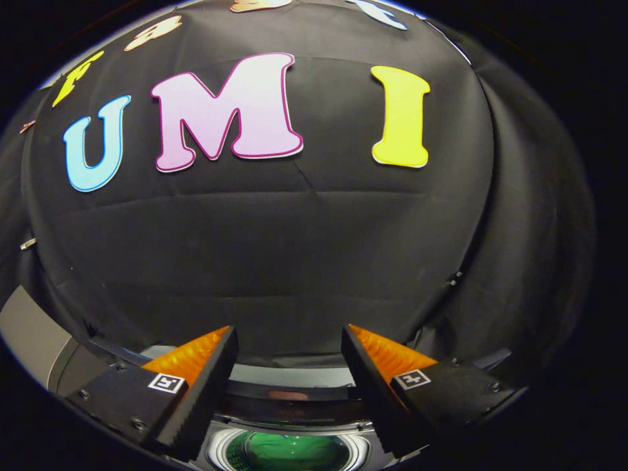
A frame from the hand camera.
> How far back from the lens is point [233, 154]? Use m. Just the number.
0.414
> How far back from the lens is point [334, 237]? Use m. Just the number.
0.531
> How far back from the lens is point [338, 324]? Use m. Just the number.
0.688
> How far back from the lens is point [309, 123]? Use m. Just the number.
0.405
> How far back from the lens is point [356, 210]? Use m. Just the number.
0.509
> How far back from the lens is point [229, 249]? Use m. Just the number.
0.514
